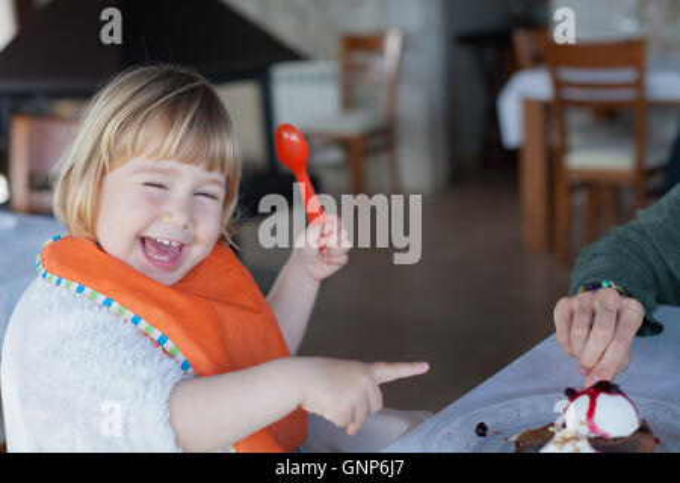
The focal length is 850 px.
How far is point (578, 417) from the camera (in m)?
0.640
